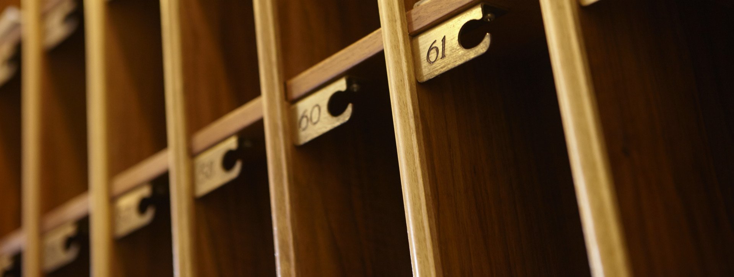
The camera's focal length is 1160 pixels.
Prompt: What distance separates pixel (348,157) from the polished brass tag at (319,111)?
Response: 44 millimetres

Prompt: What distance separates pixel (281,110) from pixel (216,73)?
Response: 119 millimetres

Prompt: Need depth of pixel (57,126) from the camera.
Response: 930 millimetres

